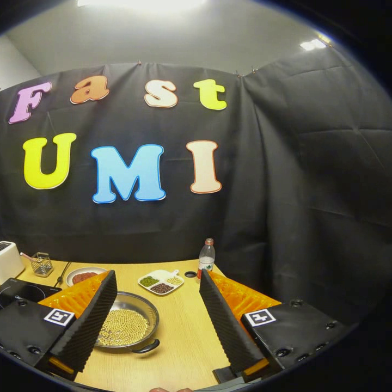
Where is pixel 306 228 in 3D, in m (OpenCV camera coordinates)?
(0.536, 0.163, 0.702)

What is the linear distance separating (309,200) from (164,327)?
2.697 feet

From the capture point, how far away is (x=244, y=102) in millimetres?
1021

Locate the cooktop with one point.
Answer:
(15,294)

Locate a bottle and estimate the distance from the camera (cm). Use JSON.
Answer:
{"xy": [207, 256], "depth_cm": 63.3}

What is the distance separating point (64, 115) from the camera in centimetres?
64.2

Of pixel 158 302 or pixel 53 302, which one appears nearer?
pixel 53 302

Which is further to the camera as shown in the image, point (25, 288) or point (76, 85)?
point (76, 85)

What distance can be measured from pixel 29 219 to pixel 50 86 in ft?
3.07

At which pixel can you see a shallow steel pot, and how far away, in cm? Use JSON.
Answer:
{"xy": [129, 325], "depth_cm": 35.5}

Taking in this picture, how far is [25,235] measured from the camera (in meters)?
0.58

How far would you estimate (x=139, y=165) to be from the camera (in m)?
0.80

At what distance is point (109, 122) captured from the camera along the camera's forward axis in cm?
74.0

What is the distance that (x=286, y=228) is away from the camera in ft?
2.60

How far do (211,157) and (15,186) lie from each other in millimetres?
1111

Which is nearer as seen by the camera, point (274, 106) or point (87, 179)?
point (87, 179)

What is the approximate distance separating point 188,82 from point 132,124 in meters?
0.51

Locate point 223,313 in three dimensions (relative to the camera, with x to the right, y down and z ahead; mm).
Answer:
(20, 76, 80)

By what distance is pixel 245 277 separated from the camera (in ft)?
3.19

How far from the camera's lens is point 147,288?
1.861 ft
